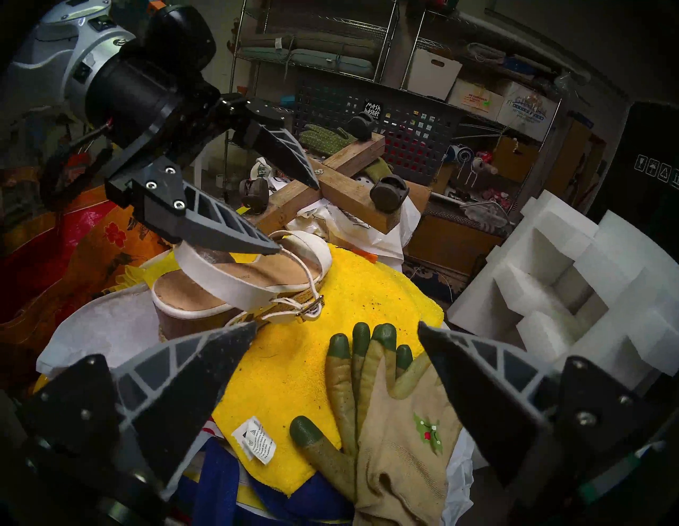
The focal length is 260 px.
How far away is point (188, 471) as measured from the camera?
0.535ft

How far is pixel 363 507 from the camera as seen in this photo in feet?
0.516

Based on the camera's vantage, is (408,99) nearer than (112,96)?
No

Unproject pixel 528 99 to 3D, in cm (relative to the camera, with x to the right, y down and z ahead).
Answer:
(140.1, -114.1, 158.4)

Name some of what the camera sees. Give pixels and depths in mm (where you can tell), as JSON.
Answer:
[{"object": "yellow towel", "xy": [294, 367], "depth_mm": 239}, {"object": "small metal buckle", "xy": [312, 306]}]

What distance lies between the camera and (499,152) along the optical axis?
5.928 ft

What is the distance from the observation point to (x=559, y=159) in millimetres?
2019

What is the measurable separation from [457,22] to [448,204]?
1329 millimetres

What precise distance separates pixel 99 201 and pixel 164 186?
48.5cm

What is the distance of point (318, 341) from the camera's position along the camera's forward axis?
10.10 inches

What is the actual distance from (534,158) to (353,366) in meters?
2.315

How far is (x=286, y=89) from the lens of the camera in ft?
7.050

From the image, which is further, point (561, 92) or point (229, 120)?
point (561, 92)

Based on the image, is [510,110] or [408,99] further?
[510,110]

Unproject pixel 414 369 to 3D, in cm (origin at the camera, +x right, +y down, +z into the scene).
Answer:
(7.5, 10.8, 23.6)

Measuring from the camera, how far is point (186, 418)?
0.214ft

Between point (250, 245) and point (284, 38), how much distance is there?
7.901 feet

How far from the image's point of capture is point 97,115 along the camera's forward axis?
13.7 cm
